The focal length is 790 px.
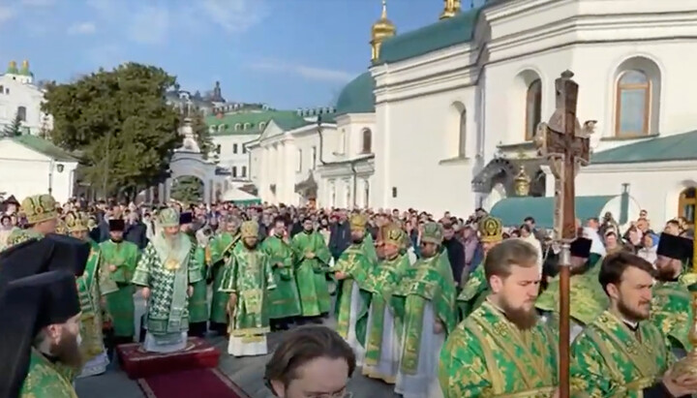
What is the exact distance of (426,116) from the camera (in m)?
31.9

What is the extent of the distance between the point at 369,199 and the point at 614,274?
33.8 m

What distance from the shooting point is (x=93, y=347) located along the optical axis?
7.51 metres

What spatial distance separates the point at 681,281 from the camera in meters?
6.05

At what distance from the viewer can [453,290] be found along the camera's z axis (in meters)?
7.69

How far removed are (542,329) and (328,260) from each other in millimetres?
9474

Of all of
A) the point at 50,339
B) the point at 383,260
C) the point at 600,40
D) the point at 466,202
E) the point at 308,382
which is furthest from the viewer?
the point at 466,202

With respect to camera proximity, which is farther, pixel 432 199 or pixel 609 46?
pixel 432 199

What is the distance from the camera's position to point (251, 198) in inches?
2141

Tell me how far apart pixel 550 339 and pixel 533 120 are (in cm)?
2091

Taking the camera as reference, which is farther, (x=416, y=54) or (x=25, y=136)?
(x=25, y=136)

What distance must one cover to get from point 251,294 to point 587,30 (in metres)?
14.8

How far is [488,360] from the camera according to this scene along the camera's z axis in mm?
3607

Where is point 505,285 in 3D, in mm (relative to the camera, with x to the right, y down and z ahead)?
(723, 396, 3646)

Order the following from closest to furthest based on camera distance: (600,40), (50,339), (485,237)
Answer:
(50,339) → (485,237) → (600,40)

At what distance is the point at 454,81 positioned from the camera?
30172 mm

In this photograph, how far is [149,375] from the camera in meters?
8.91

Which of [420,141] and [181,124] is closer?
[420,141]

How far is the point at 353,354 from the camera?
2.32 metres

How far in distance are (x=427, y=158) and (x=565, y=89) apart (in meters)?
28.0

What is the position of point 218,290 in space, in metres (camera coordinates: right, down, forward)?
(-1.87, 1.32, 11.36)

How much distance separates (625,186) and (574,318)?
14797 millimetres

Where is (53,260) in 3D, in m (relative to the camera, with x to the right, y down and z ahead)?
(-1.51, 0.31, 4.06)
